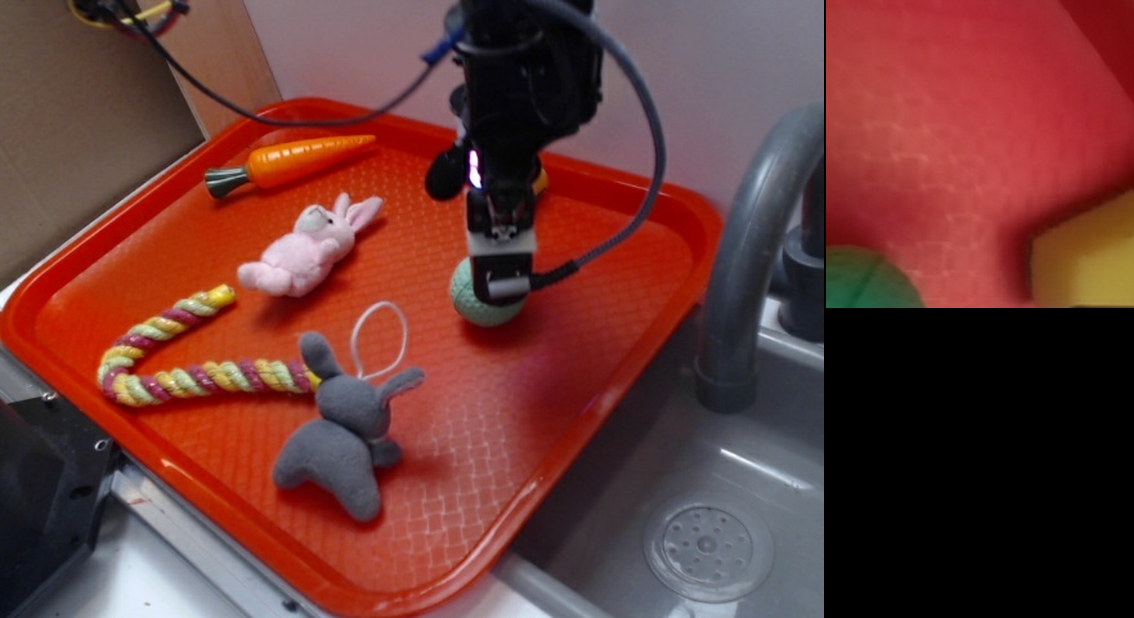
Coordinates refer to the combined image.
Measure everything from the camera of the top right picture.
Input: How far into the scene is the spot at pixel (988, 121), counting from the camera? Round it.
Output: approx. 0.14 m
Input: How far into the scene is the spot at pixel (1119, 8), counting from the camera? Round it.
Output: approx. 0.14 m
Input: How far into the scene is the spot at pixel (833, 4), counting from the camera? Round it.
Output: approx. 0.12 m
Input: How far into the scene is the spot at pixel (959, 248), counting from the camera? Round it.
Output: approx. 0.14 m
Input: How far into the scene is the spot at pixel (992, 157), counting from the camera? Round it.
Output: approx. 0.14 m
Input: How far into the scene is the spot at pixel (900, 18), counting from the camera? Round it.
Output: approx. 0.13 m
